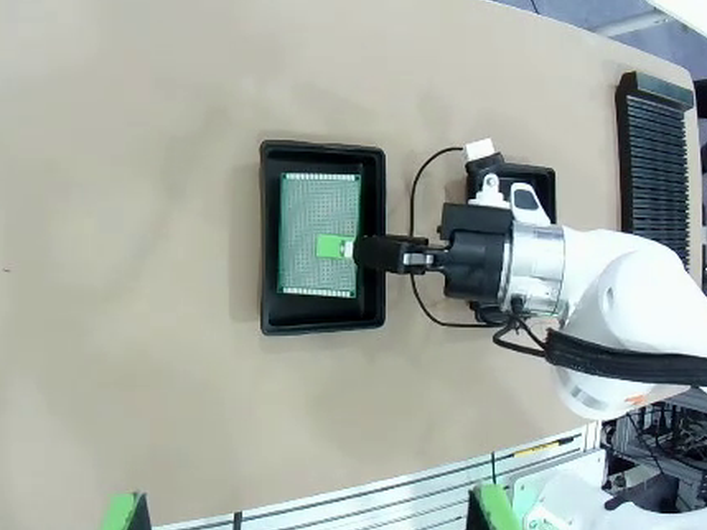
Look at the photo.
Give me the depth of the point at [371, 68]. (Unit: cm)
63.9 cm
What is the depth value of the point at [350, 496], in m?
0.814 m
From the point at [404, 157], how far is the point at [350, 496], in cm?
48.4 cm
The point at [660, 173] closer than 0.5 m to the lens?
no
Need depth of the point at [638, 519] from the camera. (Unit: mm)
829 mm
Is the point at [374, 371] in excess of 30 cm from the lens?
yes
